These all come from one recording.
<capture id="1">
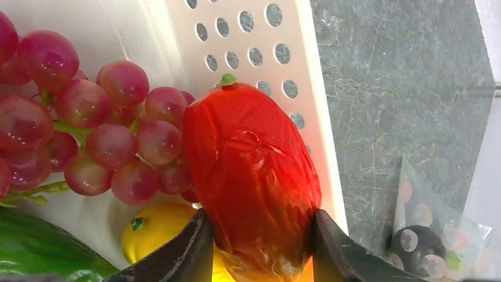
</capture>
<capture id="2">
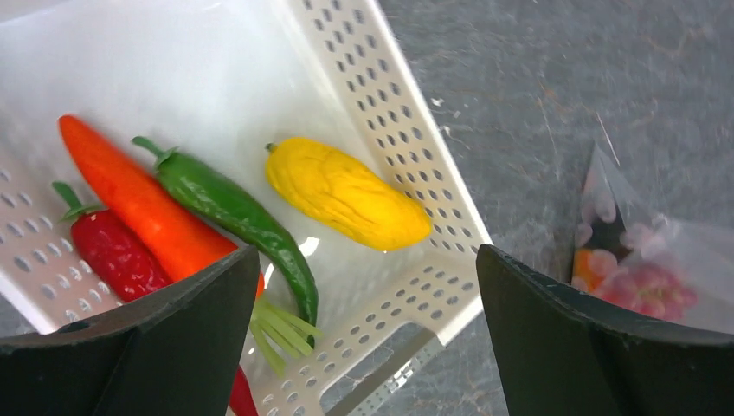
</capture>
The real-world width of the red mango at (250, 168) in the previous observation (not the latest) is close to 46 mm.
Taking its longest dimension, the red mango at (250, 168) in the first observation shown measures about 76 mm.
